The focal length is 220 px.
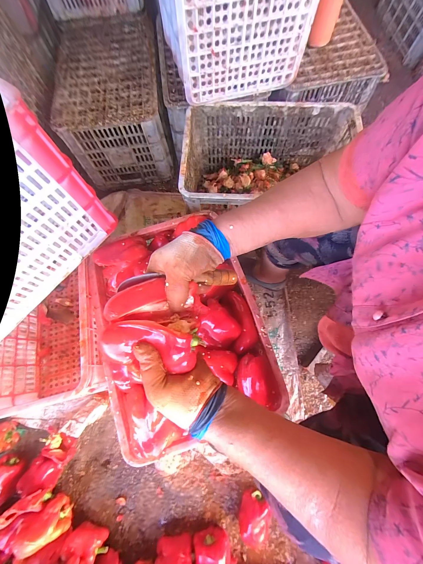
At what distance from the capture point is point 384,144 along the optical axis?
0.21 m

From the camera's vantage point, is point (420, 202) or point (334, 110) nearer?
point (420, 202)

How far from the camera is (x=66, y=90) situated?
72.3 centimetres

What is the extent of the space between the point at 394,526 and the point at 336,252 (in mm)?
329

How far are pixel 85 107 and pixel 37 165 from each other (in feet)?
1.69

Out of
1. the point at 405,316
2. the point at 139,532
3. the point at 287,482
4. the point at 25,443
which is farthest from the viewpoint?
the point at 25,443

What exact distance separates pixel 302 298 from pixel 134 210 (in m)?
0.73

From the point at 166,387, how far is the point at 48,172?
39.0 cm

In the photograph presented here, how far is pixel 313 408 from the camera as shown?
70.4 cm

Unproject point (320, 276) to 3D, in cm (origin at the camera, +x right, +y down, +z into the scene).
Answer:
(22.6, -1.2, 46.5)

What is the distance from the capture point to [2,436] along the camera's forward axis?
0.67 m

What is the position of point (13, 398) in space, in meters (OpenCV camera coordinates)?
(-0.561, 0.329, 0.635)

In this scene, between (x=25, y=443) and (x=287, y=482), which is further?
(x=25, y=443)

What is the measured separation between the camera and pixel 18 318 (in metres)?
0.49

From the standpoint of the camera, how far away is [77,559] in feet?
1.82

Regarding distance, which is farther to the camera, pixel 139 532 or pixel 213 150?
pixel 213 150

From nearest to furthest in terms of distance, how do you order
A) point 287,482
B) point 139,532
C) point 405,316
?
point 405,316 < point 287,482 < point 139,532

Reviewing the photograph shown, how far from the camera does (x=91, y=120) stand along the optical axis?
687 mm

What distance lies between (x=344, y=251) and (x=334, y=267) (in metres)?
0.04

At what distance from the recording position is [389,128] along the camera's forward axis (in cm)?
20.8

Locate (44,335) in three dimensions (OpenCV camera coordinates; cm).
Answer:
(-56.9, 18.3, 76.5)

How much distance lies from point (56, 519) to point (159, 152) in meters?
1.12

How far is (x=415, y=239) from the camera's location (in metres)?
0.19
